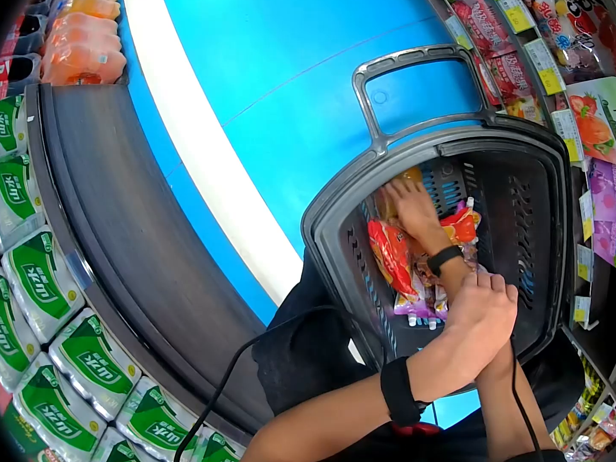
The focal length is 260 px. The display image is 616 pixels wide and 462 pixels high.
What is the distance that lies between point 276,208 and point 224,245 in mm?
215

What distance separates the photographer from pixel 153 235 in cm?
61.8

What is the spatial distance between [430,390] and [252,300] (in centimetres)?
69.9

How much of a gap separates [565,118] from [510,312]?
0.963ft

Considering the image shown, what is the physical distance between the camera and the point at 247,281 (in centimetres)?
80.2

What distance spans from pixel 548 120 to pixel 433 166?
1.012 feet

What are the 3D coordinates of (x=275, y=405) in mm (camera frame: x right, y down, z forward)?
(-50, 211, 269)

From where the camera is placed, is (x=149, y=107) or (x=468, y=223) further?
(x=149, y=107)

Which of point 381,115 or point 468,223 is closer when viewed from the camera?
point 468,223

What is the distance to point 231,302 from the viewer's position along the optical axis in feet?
2.596

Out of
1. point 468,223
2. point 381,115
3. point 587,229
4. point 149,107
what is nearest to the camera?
point 587,229

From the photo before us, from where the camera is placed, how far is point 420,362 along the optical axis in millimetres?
189

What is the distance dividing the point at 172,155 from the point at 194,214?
0.198 m

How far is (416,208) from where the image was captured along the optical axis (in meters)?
0.468

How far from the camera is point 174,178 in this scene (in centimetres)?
74.6

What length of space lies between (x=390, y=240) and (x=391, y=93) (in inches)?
14.85

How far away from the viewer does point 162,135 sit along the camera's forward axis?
70.7 cm

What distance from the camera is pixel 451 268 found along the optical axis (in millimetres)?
380

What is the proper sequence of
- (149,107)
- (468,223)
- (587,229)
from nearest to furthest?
(587,229) → (468,223) → (149,107)

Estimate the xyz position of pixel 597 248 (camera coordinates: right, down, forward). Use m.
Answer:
(0.498, 0.033, 0.241)

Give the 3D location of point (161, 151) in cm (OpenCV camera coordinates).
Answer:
(-48.0, -24.7, 71.8)

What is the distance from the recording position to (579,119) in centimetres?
18.6
